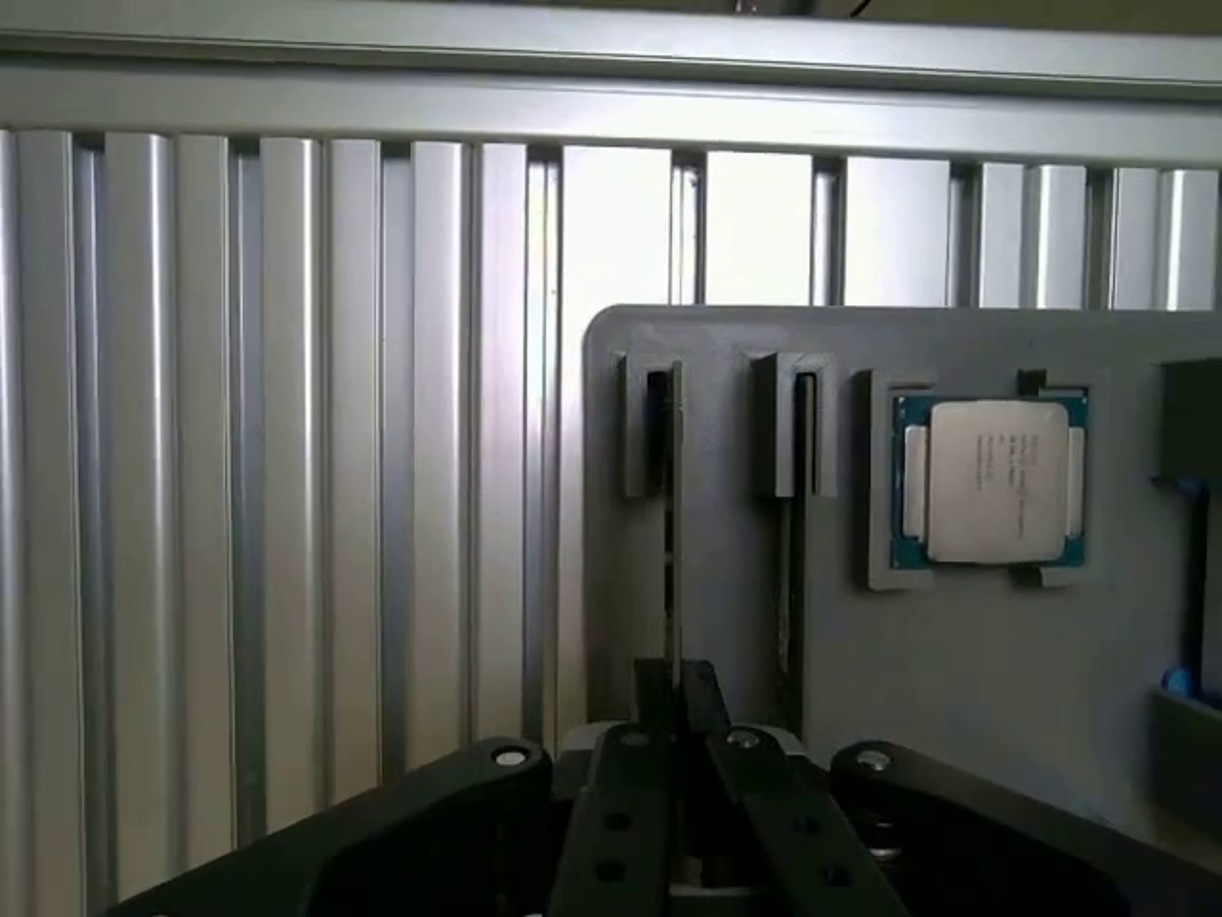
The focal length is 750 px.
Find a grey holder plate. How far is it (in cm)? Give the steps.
Position in the image: (1020, 682)
Edges: (587, 502), (1184, 576)
Apparent size = √((1184 − 587)² + (576 − 502)²) = 602 px
Real size ≈ 17.1 cm
Distance from the camera = focal length × real size / apparent size = 750 × 17.1 / 602 = 21.3 cm
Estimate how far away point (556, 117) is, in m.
0.207
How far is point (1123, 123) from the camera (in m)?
0.217
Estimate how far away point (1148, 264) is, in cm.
21.8
